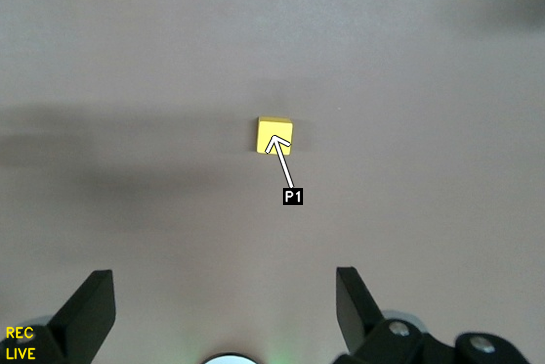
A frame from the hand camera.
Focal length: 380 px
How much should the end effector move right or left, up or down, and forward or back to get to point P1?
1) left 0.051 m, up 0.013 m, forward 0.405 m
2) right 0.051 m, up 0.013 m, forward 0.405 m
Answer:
2
